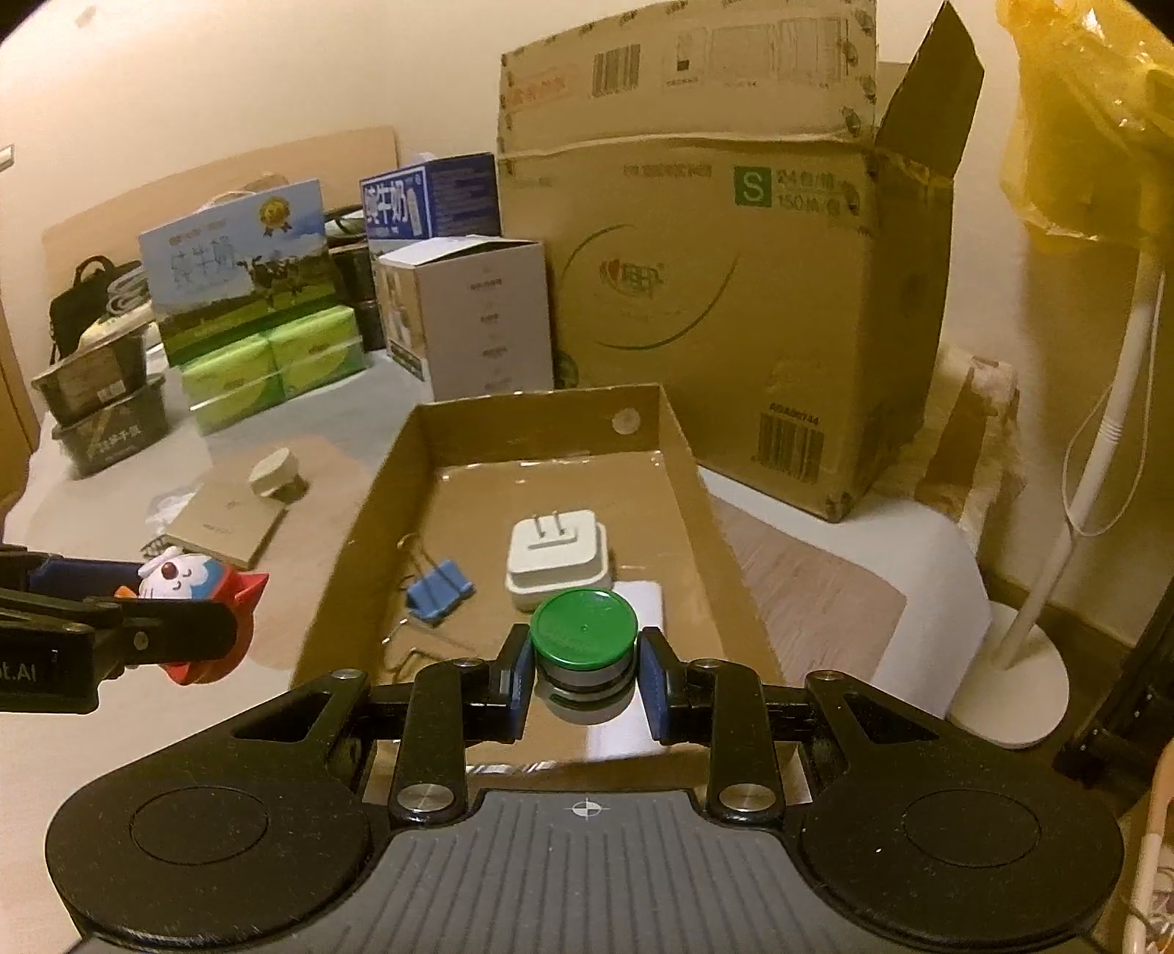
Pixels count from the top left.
Suppose a person claims the blue binder clip is farther from the lens than the green lid. Is that person wrong or right?
A) right
B) wrong
A
Would a stick that only spans the distance from the camera to the green lid be long enough to touch the blue binder clip from the camera?
A) yes
B) no
B
